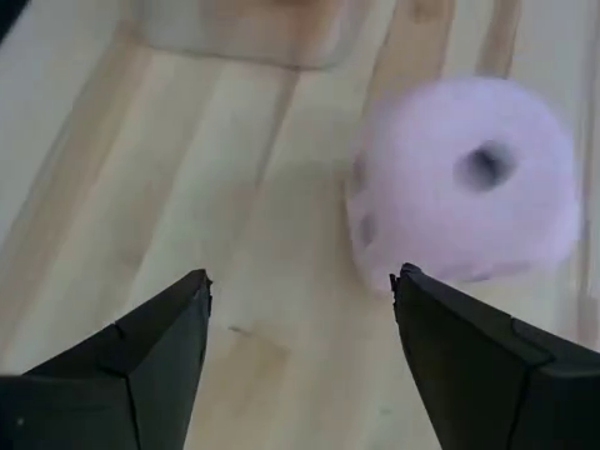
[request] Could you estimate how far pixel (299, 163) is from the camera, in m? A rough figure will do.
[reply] approx. 0.24 m
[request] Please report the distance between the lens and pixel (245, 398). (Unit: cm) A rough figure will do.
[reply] approx. 20 cm
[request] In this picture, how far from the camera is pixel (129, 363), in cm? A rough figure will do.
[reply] approx. 6 cm
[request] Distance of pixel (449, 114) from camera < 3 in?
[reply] no
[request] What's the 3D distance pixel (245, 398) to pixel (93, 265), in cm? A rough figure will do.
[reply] approx. 11 cm
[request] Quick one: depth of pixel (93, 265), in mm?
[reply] approx. 211 mm
